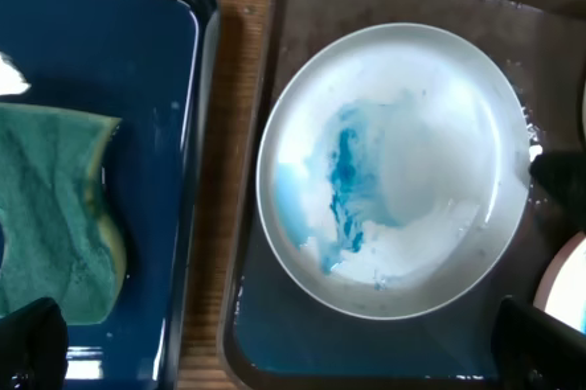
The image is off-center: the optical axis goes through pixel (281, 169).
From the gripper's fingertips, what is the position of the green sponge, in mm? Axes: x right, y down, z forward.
(-122, -45, 115)
